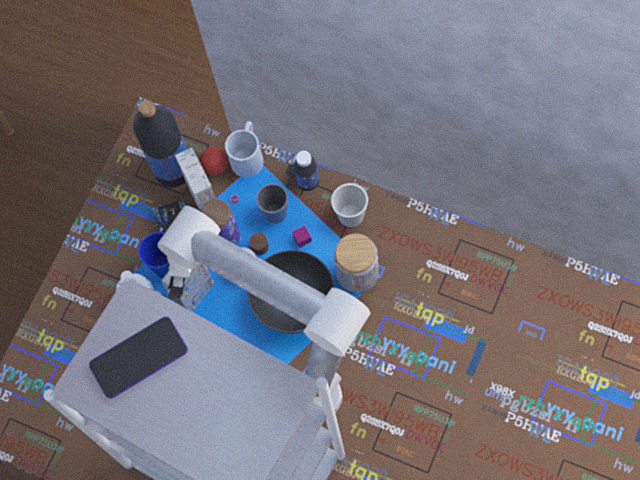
1. Is the spot at pixel (76, 47) farther from the camera than the bottle near (160, 142), or is it the other way around? Answer in JSON.
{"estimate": "spot at pixel (76, 47)"}
2. The jar near (356, 263) is how far from the camera, in cm? Answer in JSON.
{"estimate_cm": 256}
3. Give the depth of the cup near (273, 202) relative to the camera. Answer in cm. Answer in JSON.
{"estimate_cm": 275}
4. From the camera, how far is the spot at pixel (251, 237), in cm? Answer in JSON.
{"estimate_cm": 270}
5. Find the distance between the cup near (273, 202) and the bottle near (160, 142). Answer in cm. Answer in JSON.
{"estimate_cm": 31}
6. What's the as-the-crow-flies distance from the jar near (356, 263) to the spot at pixel (373, 23), in cm? Answer in JSON.
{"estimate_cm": 54}
